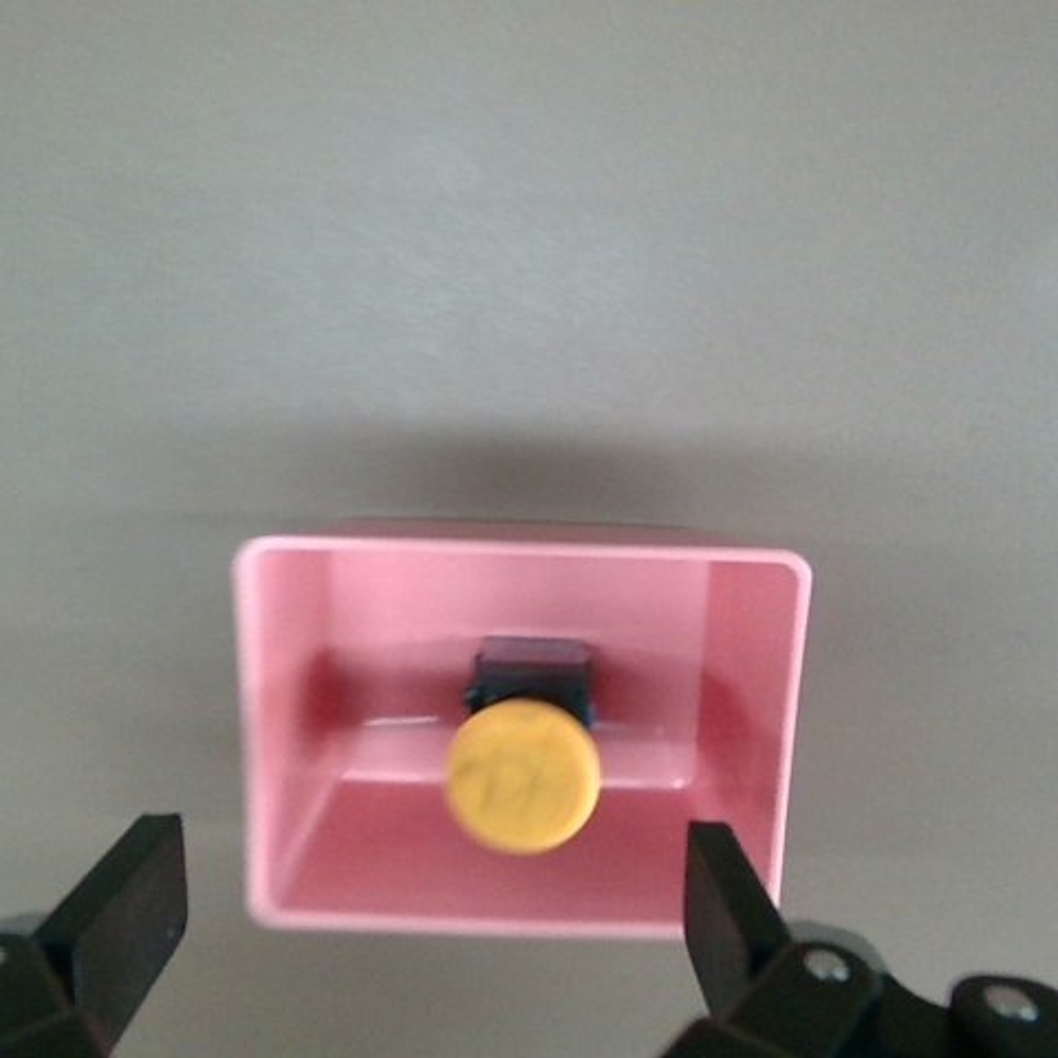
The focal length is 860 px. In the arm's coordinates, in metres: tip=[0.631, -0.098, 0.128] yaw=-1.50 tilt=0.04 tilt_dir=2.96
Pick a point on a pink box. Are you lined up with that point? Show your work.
Pink box: at (270, 726)
Going straight down, the gripper lands at: (456, 739)
Gap right in the image ≈ -0.051 m
Gap up in the image ≈ -0.002 m
Image right, in the arm's axes = (cos(yaw), sin(yaw)) = (cos(-1.50), sin(-1.50)) = (0.071, -0.997)
Image up, in the arm's axes = (-sin(yaw), cos(yaw)) = (0.997, 0.071)
Move = gap right · image right + gap up · image up = -0.051 · (0.071, -0.997) + (-0.002) · (0.997, 0.071) = (-0.006, 0.051) m
New position = tip + move = (0.631, -0.098) + (-0.006, 0.051) = (0.625, -0.047) m
Distance to move = √((-0.006)² + 0.051²) = 0.051 m
Lined up (within 0.02 m)? 0.051 ≥ 0.02, so no
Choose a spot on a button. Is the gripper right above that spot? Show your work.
Button: at (521, 776)
Going straight down, the gripper lands at: (456, 739)
Gap right in the image ≈ 0.016 m
Gap up in the image ≈ -0.009 m
Image right, in the arm's axes = (cos(yaw), sin(yaw)) = (cos(-1.50), sin(-1.50)) = (0.071, -0.997)
Image up, in the arm's axes = (-sin(yaw), cos(yaw)) = (0.997, 0.071)
Move = gap right · image right + gap up · image up = 0.016 · (0.071, -0.997) + (-0.009) · (0.997, 0.071) = (-0.008, -0.017) m
New position = tip + move = (0.631, -0.098) + (-0.008, -0.017) = (0.623, -0.115) m
Distance to move = √((-0.008)² + (-0.017)²) = 0.019 m
Lined up (within 0.02 m)? 0.019 < 0.02, so yes
